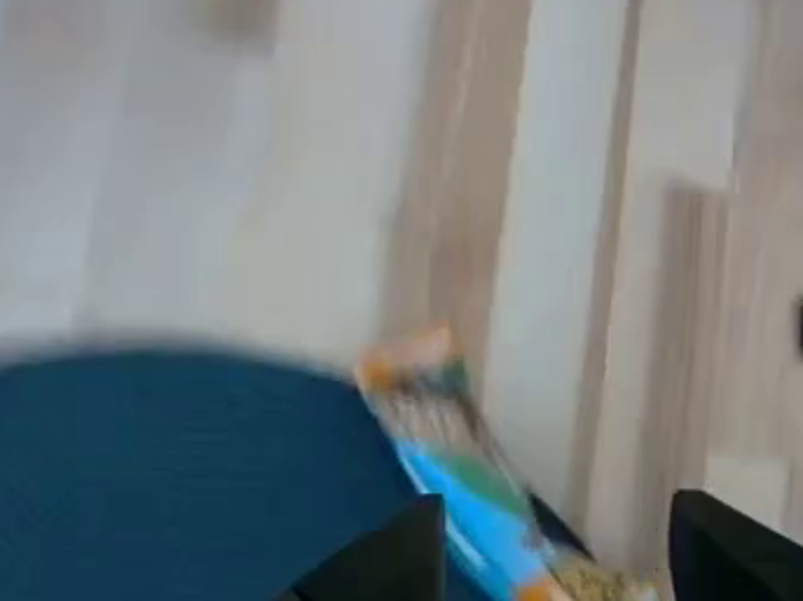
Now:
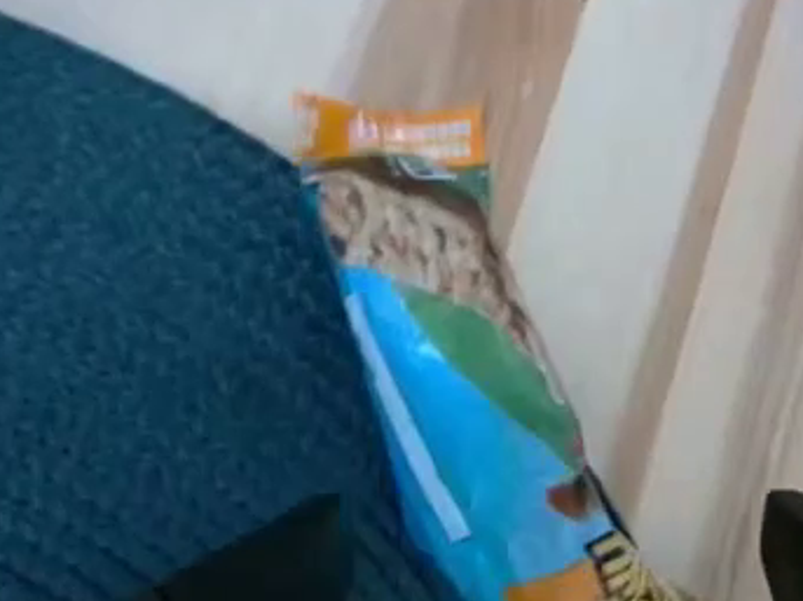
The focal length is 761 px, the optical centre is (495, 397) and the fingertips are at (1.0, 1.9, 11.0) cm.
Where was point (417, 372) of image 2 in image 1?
[444, 492]
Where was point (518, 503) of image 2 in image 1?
[507, 549]
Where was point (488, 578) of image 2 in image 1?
[500, 585]
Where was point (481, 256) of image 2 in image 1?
[465, 419]
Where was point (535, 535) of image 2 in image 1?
[519, 563]
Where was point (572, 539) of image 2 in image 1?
[538, 562]
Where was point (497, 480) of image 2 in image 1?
[496, 539]
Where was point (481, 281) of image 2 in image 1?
[467, 435]
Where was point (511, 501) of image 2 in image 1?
[504, 548]
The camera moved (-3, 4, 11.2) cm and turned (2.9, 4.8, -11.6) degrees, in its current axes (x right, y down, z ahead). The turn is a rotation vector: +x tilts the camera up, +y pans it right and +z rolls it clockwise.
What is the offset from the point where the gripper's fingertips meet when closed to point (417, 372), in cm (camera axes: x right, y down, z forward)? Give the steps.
Match in image 1: (444, 492)
Lens distortion: small
Without the rotation = (444, 492) rotated by (-2.9, -4.8, 11.6) degrees = (357, 513)
Parallax in y = 513 - 372 = 141 px
Pixels from centre = 513 - 397 = 116 px
Depth = (focal length · move down - pixels from centre · move ahead) / parallax = (761 · 4 - 116 · 11.2) / 141 = (3044 - 1299.2) / 141 = 1744.8 / 141 = 12.4 cm
Right of the camera = (x - centre x) · depth / focal length = (417 - 495) · 12.4 / 761 = -1.3 cm
Down from the camera = (y - centre y) · depth / focal length = (372 - 397) · 12.4 / 761 = -0.4 cm
Offset = (right, down, depth) - fingertips = (-1.3, -0.4, 12.4) - (1.0, 1.9, 11.0) = (-2.3, -2.3, 1.4) cm
Is that point where the fingertips would close? no
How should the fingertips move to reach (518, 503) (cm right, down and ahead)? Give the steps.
Match in image 1: (507, 549)
Lens distortion: small
Without the rotation = (507, 549) rotated by (-2.9, -4.8, 11.6) degrees = (408, 583)
Parallax in x = 408 - 518 = -110 px
Pixels from centre = 408 - 495 = -87 px
Depth = (focal length · move right - pixels from centre · move ahead) / parallax = (761 · (-3) - (-87) · 11.2) / (-110) = (-2283 - (-974.4)) / (-110) = -1308.6 / (-110) = 11.9 cm
Right of the camera = (x - centre x) · depth / focal length = (518 - 495) · 11.9 / 761 = 0.4 cm
Down from the camera = (y - centre y) · depth / focal length = (503 - 397) · 11.9 / 761 = 1.7 cm
Offset = (right, down, depth) - fingertips = (0.4, 1.7, 11.9) - (1.0, 1.9, 11.0) = (-0.6, -0.2, 0.9) cm
Is that point where the fingertips would close? maybe
